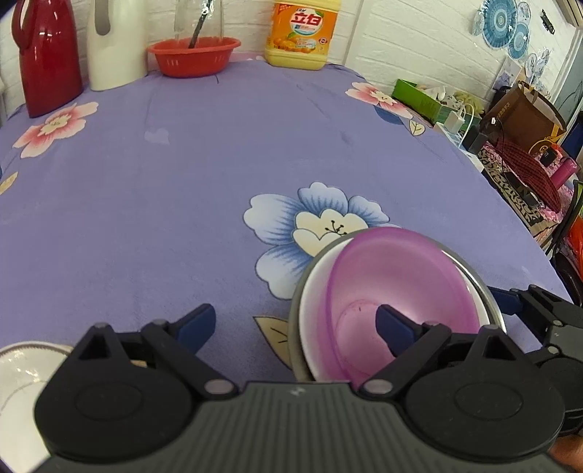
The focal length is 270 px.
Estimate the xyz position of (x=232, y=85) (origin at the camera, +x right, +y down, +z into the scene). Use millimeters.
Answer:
(-116, -266, 396)

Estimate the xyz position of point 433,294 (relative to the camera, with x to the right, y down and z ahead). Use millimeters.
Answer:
(80, 32, 149)

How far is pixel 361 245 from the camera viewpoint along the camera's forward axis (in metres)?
0.145

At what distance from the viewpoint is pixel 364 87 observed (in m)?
0.517

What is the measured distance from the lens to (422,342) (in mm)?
79

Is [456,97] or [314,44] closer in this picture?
[314,44]

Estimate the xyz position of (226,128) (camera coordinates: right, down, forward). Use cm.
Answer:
(-8.9, -13.6, 29.7)

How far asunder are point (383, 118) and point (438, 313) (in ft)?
1.196

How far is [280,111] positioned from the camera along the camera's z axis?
0.349 meters

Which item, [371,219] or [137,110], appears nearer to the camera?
[371,219]

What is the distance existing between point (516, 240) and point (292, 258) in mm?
306

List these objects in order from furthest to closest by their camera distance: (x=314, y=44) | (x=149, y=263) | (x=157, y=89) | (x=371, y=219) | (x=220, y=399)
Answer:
(x=314, y=44), (x=157, y=89), (x=371, y=219), (x=149, y=263), (x=220, y=399)

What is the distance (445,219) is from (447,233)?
2.2cm

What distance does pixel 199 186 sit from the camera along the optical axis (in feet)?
0.743

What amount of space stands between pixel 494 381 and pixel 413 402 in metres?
0.025

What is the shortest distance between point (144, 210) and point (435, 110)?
800mm

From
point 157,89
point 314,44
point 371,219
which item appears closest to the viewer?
point 371,219

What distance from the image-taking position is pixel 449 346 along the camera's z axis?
0.077m

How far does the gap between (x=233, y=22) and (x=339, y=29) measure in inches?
11.27

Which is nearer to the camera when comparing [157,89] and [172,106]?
[172,106]

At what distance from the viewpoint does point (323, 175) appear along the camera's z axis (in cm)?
26.9

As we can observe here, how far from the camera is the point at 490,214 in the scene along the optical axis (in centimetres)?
30.0

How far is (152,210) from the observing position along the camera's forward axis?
0.652 feet
